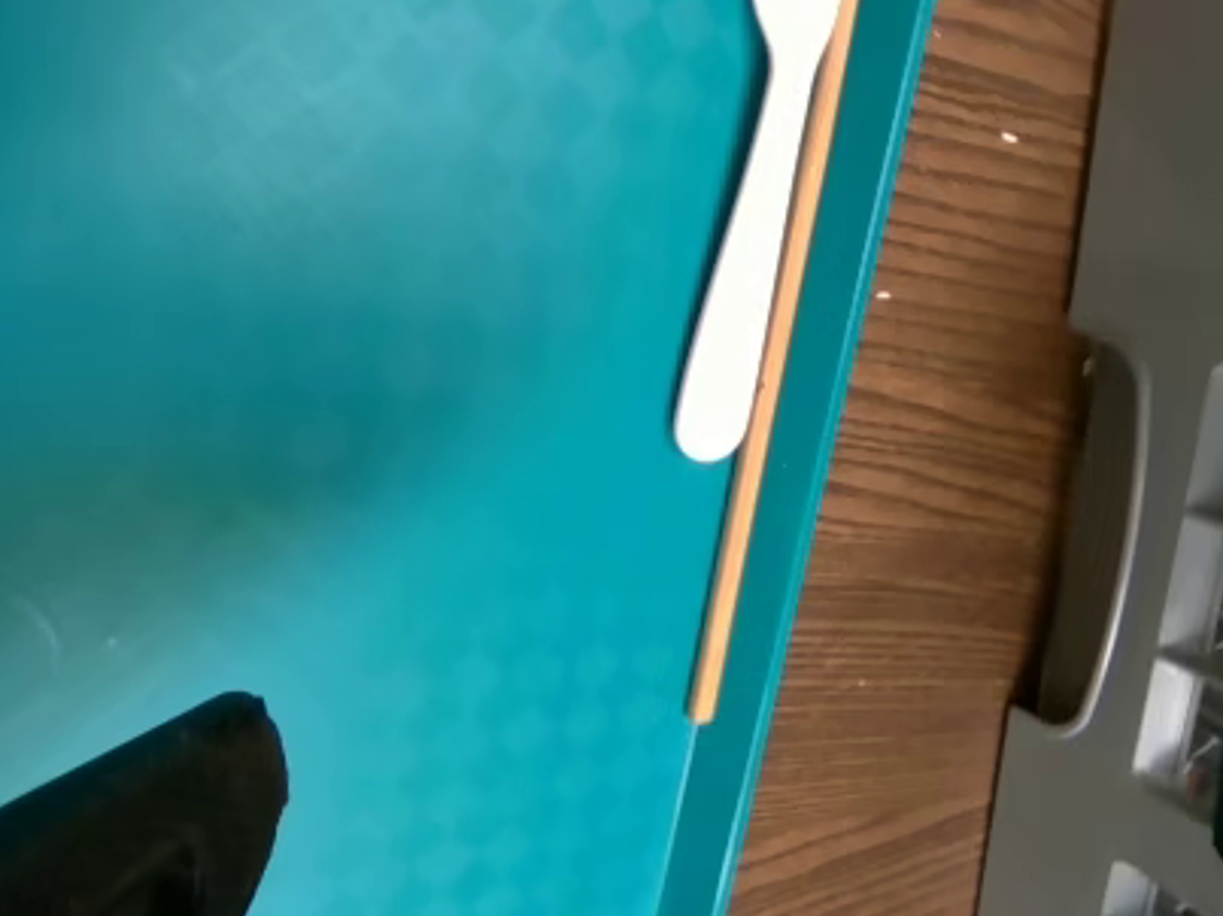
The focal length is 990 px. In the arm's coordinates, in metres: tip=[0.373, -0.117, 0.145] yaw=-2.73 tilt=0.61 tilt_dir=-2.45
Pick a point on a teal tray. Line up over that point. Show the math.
Teal tray: at (259, 122)
Going straight down, the gripper lands at: (365, 382)
Gap right in the image ~ -0.014 m
Gap up in the image ~ 0.054 m
Image right, in the arm's axes = (cos(yaw), sin(yaw)) = (cos(-2.73), sin(-2.73)) = (-0.916, -0.400)
Image up, in the arm's axes = (-sin(yaw), cos(yaw)) = (0.400, -0.916)
Move = gap right * image right + gap up * image up = -0.014 * (-0.916, -0.400) + 0.054 * (0.400, -0.916) = (0.034, -0.044) m
Goal = tip + move = (0.373, -0.117) + (0.034, -0.044) = (0.407, -0.161) m
Length of the move = sqrt(0.034**2 + (-0.044)**2) = 0.056 m
Lined up before moving (within 0.02 m)? 0.056 >= 0.02, so no
